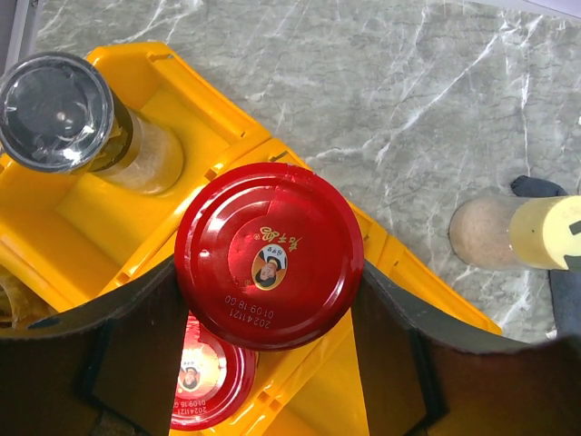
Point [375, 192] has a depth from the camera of 0.315 meters.
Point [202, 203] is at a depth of 0.119 meters.
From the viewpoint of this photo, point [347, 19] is 0.319 meters away.
